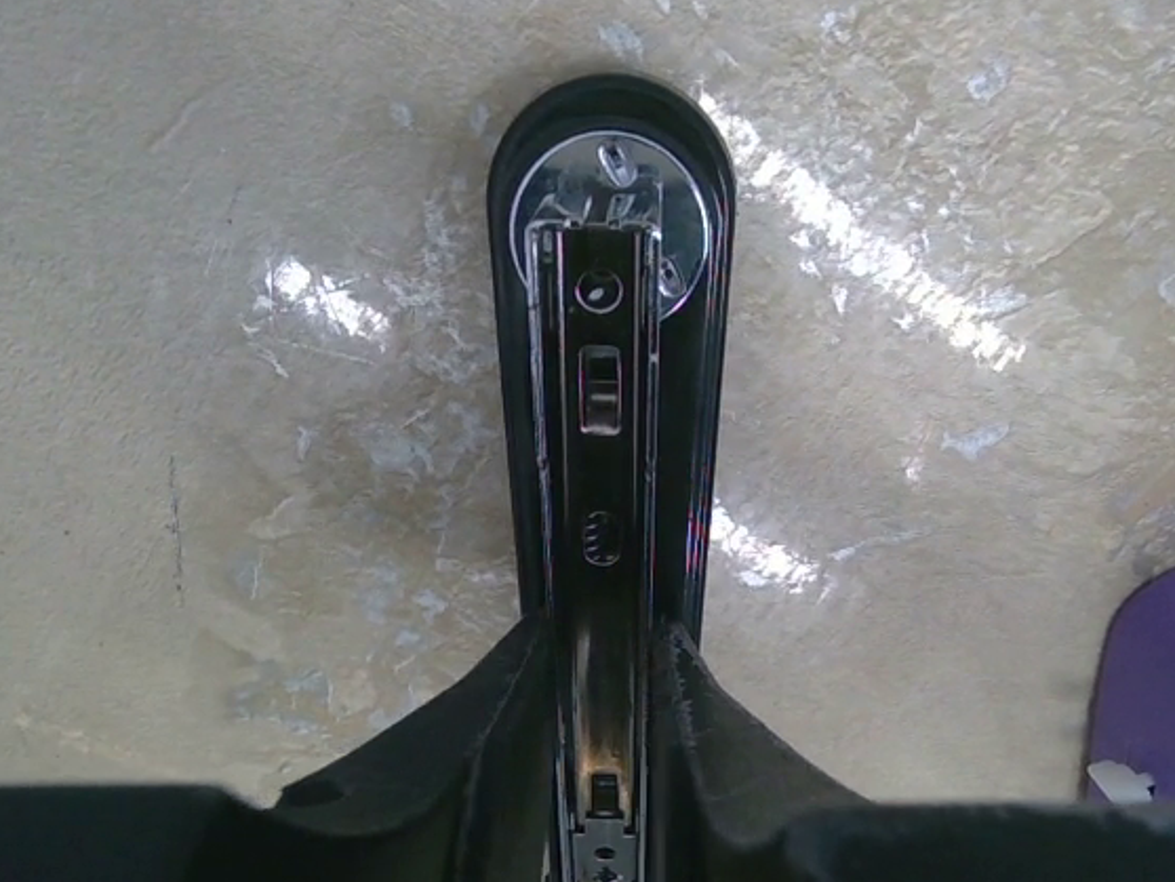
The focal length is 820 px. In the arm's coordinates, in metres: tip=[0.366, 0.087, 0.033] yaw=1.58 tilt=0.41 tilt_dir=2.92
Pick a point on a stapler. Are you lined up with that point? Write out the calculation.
Stapler: pixel (607, 407)
Where the gripper would land: (604, 630)
Gap right in the image ≈ 0.000 m
Gap up in the image ≈ 0.046 m
Image right, in the arm's axes = (cos(yaw), sin(yaw)) = (cos(1.58), sin(1.58)) = (-0.009, 1.000)
Image up, in the arm's axes = (-sin(yaw), cos(yaw)) = (-1.000, -0.009)
Move = gap right × image right + gap up × image up = 0.000 × (-0.009, 1.000) + 0.046 × (-1.000, -0.009) = (-0.046, 0.000) m
Target = tip + move = (0.366, 0.087) + (-0.046, 0.000) = (0.320, 0.087) m
Length of the move = √((-0.046)² + 0.000²) = 0.046 m
Lined up (within 0.02 m)? 0.046 ≥ 0.02, so no
